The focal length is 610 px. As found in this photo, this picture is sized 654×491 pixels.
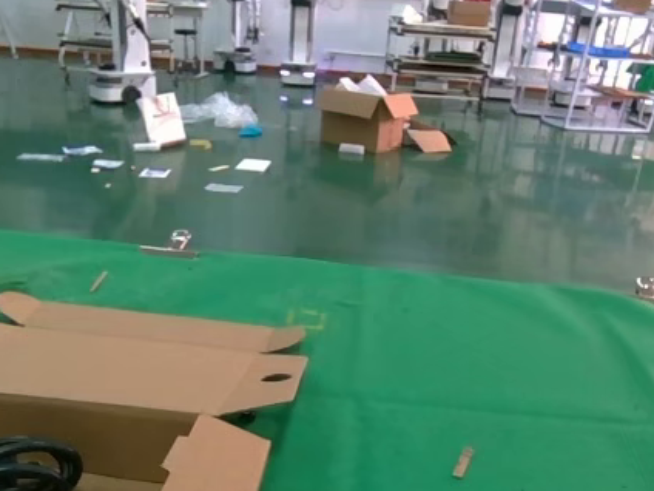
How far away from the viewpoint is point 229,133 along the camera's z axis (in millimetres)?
4299

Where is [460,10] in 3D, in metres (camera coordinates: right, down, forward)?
(1.138, -2.007, 5.215)

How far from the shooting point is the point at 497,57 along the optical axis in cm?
538.4

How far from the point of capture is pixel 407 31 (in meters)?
5.19

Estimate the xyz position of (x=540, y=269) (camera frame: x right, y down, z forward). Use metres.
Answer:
(0.927, 0.104, 2.620)

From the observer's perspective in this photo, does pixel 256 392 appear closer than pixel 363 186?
Yes

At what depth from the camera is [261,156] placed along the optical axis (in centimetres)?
386.0

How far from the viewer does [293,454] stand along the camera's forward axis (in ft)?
1.41

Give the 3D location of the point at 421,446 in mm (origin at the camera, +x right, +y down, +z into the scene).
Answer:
(71, 151, 447)

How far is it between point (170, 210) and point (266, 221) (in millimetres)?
475

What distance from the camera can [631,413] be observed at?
498 millimetres

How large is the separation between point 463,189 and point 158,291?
3.04m

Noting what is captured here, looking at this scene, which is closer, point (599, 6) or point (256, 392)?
point (256, 392)

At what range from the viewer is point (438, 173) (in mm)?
3779

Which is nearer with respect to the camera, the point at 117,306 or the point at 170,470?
the point at 170,470

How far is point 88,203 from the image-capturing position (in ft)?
9.83

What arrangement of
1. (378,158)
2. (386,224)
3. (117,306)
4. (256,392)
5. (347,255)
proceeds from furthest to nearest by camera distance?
(378,158) → (386,224) → (347,255) → (117,306) → (256,392)

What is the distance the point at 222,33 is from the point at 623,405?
19.360ft

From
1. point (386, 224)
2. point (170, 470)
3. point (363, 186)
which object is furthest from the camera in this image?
point (363, 186)

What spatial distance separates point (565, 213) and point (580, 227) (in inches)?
7.32

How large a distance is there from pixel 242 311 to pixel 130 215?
2.42 metres

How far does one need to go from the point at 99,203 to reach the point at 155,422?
283.3cm

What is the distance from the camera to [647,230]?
10.086 ft
